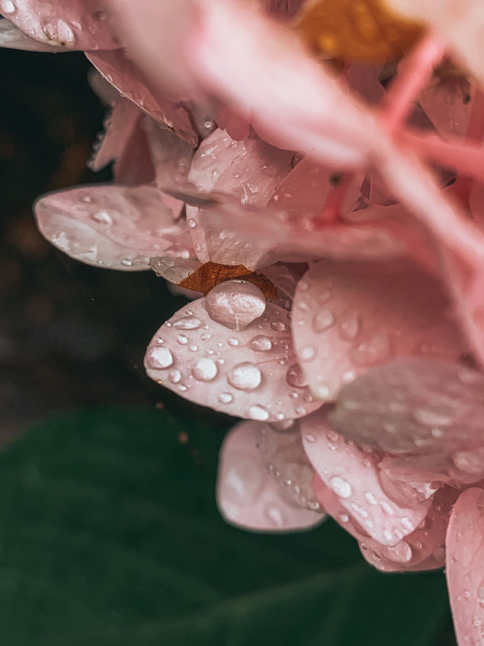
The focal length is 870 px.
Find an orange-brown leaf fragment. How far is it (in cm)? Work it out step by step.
Location: (224, 274)
Edges: (178, 283), (276, 288)
Span in pixels = √((276 − 178)² + (288 − 283)²) = 98 px
Physical span ≈ 1.1 cm
Depth = focal length × physical span ÷ span in pixels = 870 × 1.1 ÷ 98 = 9.8 cm
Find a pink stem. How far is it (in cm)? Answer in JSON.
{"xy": [410, 83], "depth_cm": 6.6}
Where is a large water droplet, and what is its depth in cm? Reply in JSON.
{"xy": [235, 304], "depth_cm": 9.3}
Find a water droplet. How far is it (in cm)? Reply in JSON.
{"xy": [371, 349], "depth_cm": 8.0}
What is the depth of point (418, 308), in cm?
8.0
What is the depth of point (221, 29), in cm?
6.3
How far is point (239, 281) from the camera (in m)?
0.094
